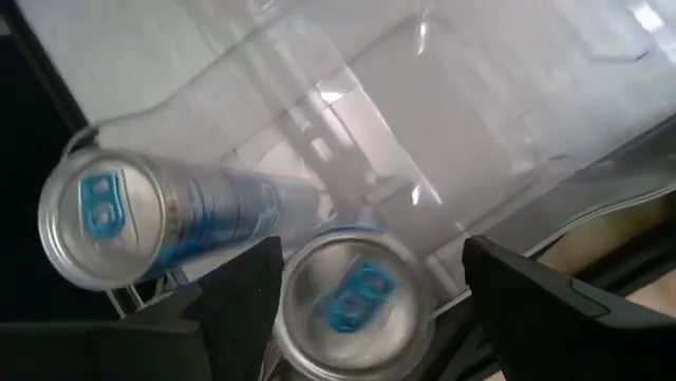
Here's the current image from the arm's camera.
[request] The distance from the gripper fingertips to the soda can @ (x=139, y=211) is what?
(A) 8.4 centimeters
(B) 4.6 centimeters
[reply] A
